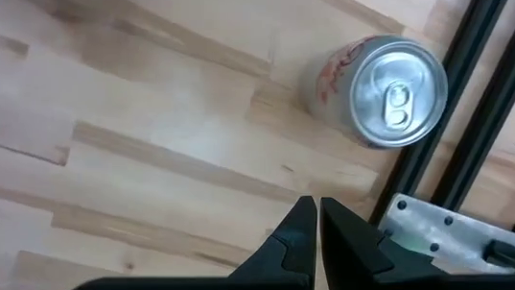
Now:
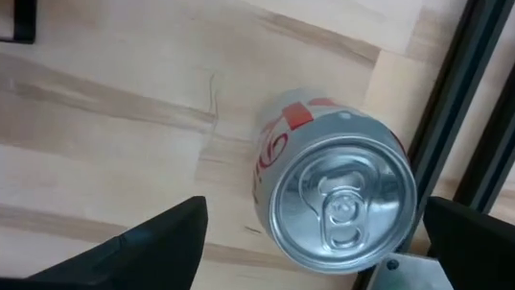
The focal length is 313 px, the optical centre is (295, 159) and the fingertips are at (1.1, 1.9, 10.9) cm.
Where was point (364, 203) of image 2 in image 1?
[412, 93]
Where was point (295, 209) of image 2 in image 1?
[366, 96]
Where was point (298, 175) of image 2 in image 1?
[371, 69]
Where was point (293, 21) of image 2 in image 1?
out of view
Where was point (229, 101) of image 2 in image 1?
[284, 54]
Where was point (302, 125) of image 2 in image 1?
[373, 41]
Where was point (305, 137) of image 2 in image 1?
[380, 44]
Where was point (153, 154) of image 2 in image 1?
[216, 91]
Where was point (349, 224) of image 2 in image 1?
[401, 108]
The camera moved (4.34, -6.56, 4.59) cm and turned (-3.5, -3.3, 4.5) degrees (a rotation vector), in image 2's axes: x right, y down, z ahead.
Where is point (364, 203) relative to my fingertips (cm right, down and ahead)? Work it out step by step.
In image 1: (412, 93)
Lens distortion: small
With the camera's turn undone = (412, 93) rotated by (3.5, 3.3, -4.5) degrees = (429, 61)
Disparity in y = 61 - 203 = -142 px
Pixels from centre = 61 - 159 = -98 px
Depth = (focal length * move down - pixels from centre * move ahead) / disparity = (313 * (-6.56) - (-98) * 4.59) / (-142) = (-2053.28 - (-449.82)) / (-142) = -1603.46 / (-142) = 11.3 cm
Right of the camera = (x - centre x) * depth / focal length = (364 - 295) * 11.3 / 313 = 2.5 cm
Down from the camera = (y - centre y) * depth / focal length = (203 - 159) * 11.3 / 313 = 1.6 cm
From the fingertips = (right, down, depth) - fingertips = (2.5, 1.6, 11.3) - (1.1, 1.9, 10.9) = (1.4, -0.3, 0.4) cm
Between the fingers? yes
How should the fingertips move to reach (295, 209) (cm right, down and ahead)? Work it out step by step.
In image 1: (366, 96)
Lens distortion: small
With the camera's turn undone = (366, 96) rotated by (3.5, 3.3, -4.5) degrees = (380, 68)
Disparity in y = 68 - 209 = -141 px
Pixels from centre = 68 - 159 = -91 px
Depth = (focal length * move down - pixels from centre * move ahead) / disparity = (313 * (-6.56) - (-91) * 4.59) / (-141) = (-2053.28 - (-417.69)) / (-141) = -1635.59 / (-141) = 11.6 cm
Right of the camera = (x - centre x) * depth / focal length = (295 - 295) * 11.6 / 313 = 0.0 cm
Down from the camera = (y - centre y) * depth / focal length = (209 - 159) * 11.6 / 313 = 1.9 cm
From the fingertips = (right, down, depth) - fingertips = (0.0, 1.9, 11.6) - (1.1, 1.9, 10.9) = (-1.1, 0.0, 0.7) cm
Between the fingers? maybe
